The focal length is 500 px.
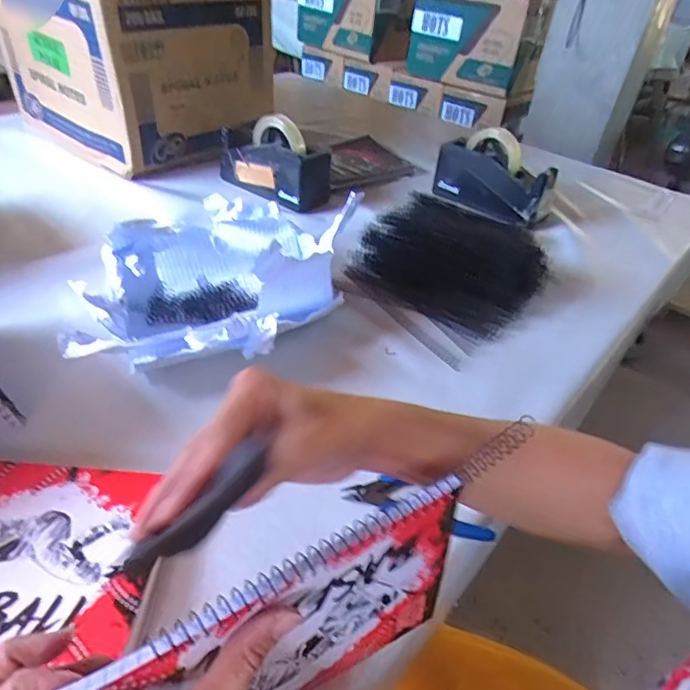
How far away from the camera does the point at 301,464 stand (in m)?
0.243

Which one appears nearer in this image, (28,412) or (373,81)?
(28,412)

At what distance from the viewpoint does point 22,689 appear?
18.7 centimetres

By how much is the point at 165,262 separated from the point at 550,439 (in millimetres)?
480

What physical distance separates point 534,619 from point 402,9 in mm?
1902

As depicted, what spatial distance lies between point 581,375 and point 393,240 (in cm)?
34.6

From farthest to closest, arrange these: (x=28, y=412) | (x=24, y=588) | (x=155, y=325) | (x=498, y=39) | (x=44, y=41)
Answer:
(x=498, y=39), (x=44, y=41), (x=155, y=325), (x=28, y=412), (x=24, y=588)

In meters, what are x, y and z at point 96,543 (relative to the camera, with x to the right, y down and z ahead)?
(-0.180, 0.144, 0.361)

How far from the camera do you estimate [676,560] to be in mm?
281

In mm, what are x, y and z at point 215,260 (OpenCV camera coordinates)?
(-165, -108, 634)

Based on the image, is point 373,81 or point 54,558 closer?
point 54,558

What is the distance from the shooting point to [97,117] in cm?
82.0

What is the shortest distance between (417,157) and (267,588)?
96.0cm

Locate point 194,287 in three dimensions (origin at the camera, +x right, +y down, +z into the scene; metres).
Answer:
(-0.184, -0.070, 0.611)

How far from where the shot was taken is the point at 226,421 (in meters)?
0.243

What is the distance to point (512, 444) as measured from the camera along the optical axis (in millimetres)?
284

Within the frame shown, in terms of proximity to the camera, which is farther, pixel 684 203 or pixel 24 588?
pixel 684 203

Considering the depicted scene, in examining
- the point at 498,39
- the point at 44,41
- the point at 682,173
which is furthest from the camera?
the point at 682,173

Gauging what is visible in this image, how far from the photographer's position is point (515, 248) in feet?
2.135

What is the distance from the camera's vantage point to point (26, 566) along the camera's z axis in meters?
0.345

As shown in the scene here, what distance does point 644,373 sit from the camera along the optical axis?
1753 millimetres

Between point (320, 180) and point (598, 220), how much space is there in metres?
0.503

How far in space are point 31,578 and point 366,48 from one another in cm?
201.5
